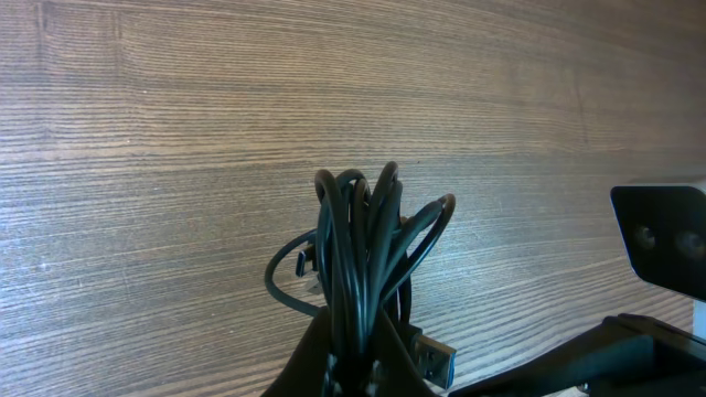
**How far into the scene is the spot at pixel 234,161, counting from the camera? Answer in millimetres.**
233 millimetres

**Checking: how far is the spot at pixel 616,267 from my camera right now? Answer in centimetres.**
38.1 centimetres

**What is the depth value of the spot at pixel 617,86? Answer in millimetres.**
440 millimetres

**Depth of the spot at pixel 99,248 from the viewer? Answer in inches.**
7.7 inches

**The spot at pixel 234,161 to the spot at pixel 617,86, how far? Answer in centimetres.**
47.0 centimetres

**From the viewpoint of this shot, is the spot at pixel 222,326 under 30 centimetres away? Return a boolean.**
True

